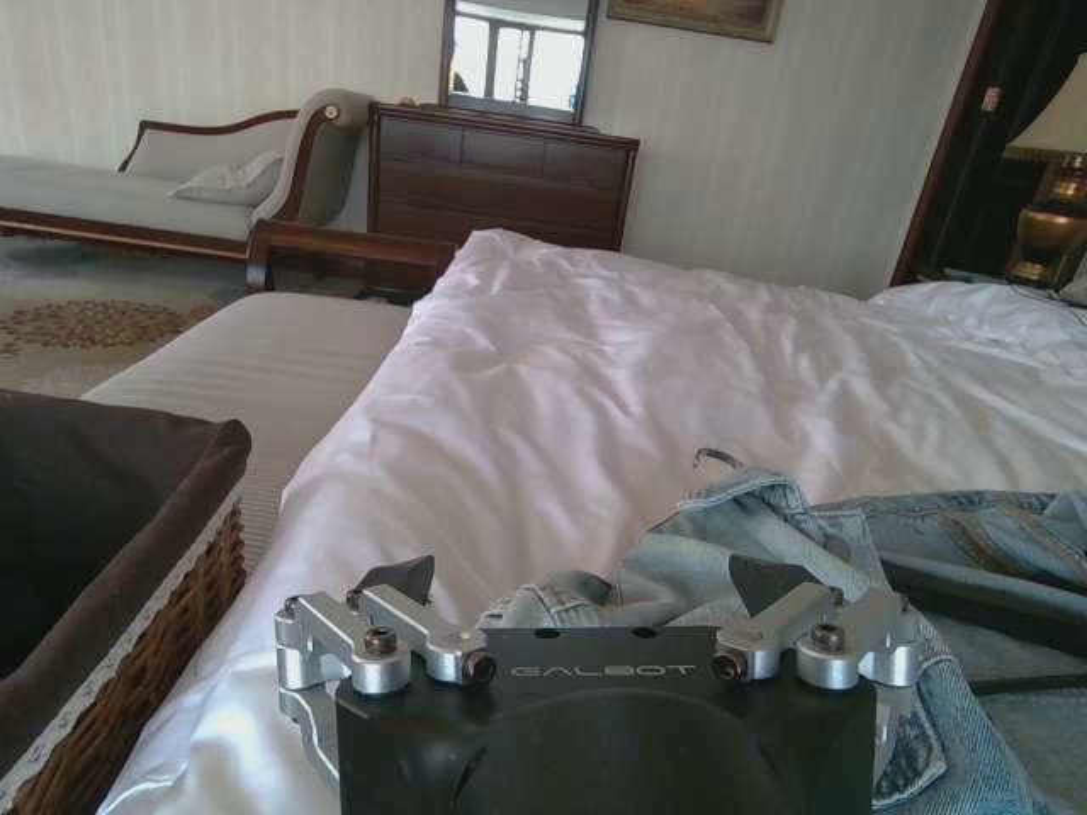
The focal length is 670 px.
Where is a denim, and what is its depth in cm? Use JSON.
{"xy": [1016, 544], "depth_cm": 50.8}
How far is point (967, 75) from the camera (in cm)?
312.8
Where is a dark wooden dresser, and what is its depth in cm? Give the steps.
Pixel: (454, 174)
Endpoints: (371, 165), (627, 200)
Span in the image = √((627 - 371)² + (200 - 165)²) = 258 px
Actual span ≈ 112.4 cm
Distance from the camera = focal length × actual span / span in the image = 670 × 112.4 / 258 = 291.9 cm
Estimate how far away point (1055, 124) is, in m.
2.118
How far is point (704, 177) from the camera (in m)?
3.387
